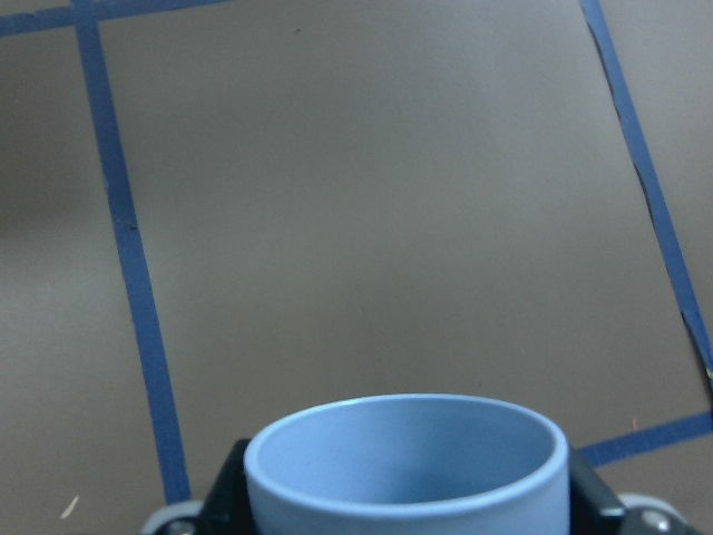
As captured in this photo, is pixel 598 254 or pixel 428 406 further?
pixel 598 254

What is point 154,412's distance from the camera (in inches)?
8.21

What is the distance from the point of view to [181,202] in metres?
0.222

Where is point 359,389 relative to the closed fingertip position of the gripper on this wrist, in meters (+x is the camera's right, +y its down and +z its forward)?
(-0.012, -0.007, 0.059)

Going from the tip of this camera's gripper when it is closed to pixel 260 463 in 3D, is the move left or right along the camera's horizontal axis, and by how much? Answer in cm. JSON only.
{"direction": "left", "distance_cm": 3.9}

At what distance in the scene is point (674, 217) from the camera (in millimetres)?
247

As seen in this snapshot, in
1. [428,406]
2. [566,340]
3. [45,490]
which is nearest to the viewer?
[428,406]

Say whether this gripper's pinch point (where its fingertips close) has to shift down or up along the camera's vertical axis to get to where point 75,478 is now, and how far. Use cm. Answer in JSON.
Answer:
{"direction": "down", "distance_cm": 2.4}

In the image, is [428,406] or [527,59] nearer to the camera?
[428,406]

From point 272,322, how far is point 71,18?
0.530 ft

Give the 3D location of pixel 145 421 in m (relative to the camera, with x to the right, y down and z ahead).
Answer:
(-0.085, 0.061, 0.208)

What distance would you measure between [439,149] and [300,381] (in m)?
0.122

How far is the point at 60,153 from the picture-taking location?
21.9 centimetres

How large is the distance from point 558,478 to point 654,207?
169 mm

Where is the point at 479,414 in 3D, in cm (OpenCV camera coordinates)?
(3.5, 4.2, 15.0)

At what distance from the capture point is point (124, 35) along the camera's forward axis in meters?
0.229

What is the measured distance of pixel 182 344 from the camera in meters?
0.214

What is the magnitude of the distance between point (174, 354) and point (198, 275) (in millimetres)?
34

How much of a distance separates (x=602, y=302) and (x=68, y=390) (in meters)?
0.232

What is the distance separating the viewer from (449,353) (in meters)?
0.226

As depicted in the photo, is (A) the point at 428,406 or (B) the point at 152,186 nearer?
(A) the point at 428,406

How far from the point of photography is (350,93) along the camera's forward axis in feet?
0.781

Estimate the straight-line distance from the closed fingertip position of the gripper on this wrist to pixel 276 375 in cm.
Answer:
7.4

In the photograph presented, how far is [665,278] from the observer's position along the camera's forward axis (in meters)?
0.243

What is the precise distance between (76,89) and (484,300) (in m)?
0.201

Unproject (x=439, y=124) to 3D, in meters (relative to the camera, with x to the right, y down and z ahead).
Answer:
(0.038, -0.068, 0.241)

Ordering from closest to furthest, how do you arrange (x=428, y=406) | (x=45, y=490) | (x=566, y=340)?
(x=428, y=406) < (x=45, y=490) < (x=566, y=340)
